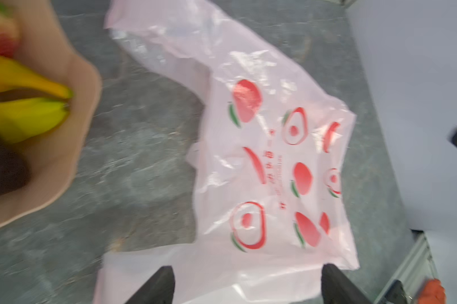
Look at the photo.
[request] Advance the TCP 0.27 m along its approach direction: would it remain short of the peach bowl near (80, 118)? (yes/no)
[reply] No
[request] Operator question: is the peach bowl near (80, 118) on the right of the gripper? (yes/no)
[reply] No
[request] To aim at the peach bowl near (80, 118), must I shift up or down in what my camera sees?
[reply] Up
